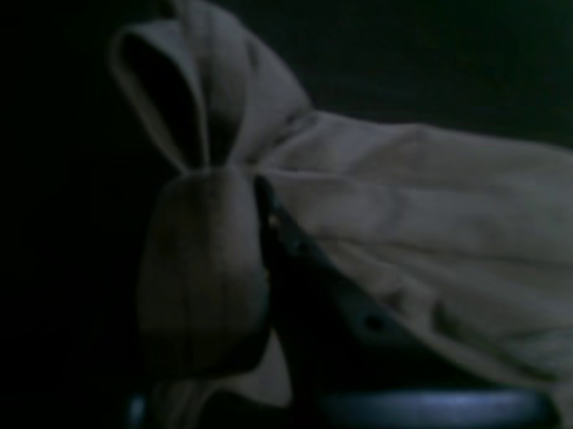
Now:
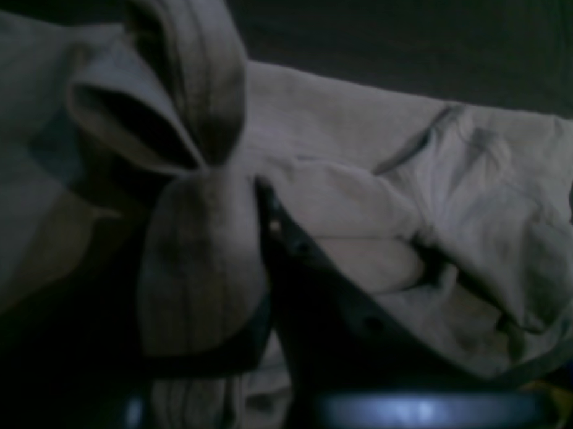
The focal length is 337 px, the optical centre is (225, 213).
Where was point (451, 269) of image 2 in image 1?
out of view
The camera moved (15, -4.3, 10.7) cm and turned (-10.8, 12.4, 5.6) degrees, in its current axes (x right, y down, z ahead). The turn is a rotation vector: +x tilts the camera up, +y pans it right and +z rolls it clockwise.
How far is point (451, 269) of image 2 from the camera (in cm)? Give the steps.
Same point in image 1: out of view, so can't triangulate
Estimated depth ≈ 19.6 cm
